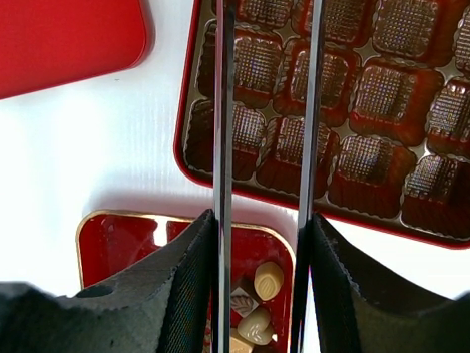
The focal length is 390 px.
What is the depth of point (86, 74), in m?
0.272
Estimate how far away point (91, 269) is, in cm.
30.6
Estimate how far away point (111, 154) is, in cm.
29.0
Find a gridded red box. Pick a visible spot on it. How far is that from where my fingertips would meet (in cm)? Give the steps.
Where the fingertips would meet: at (261, 219), depth ≈ 14.9 cm
Gridded red box: at (395, 92), depth ≈ 22.6 cm
Ahead = object depth - fingertip depth = 22.6 - 14.9 = 7.7 cm
Right of the fingertips ≈ 7.6 cm
Down from the fingertips ≈ -6.4 cm
Straight-line distance = sqrt(ahead^2 + right^2 + down^2) = sqrt(7.7^2 + 7.6^2 + (-6.4)^2) = 12.6 cm
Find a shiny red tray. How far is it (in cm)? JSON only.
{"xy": [112, 240], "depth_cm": 30.8}
